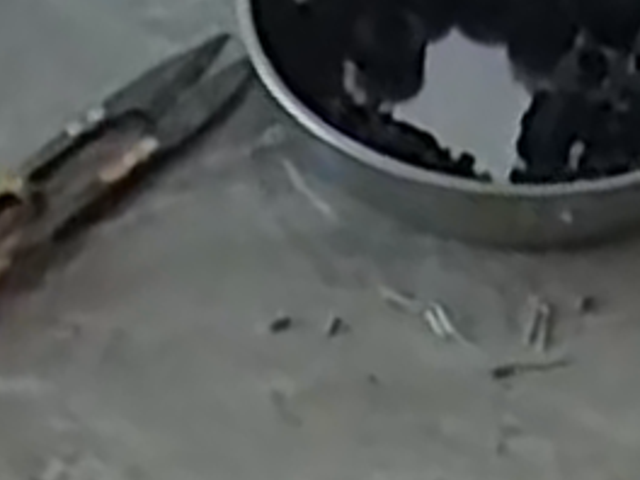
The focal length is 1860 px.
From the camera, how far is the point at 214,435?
42.0 centimetres

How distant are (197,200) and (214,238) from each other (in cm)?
1.3

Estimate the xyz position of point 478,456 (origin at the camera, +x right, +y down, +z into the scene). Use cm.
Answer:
(3.5, 4.8, 41.1)

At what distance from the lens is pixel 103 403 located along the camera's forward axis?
426mm

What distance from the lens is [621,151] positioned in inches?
17.98

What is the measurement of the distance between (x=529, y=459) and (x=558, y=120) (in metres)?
0.095

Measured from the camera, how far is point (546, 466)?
40.8cm

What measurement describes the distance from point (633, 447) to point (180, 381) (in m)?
0.104

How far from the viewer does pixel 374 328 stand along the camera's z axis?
1.435 feet

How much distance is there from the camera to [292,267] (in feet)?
1.486

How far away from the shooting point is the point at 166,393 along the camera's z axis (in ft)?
1.401

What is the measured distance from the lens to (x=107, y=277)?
454mm

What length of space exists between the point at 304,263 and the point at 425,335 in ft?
0.125

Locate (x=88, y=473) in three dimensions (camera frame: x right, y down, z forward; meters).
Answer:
(-0.050, 0.051, 0.413)

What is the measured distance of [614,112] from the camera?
462 mm

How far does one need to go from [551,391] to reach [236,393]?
72 millimetres

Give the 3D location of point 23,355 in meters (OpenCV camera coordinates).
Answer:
(-0.067, 0.026, 0.438)

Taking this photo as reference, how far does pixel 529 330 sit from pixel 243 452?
0.239ft
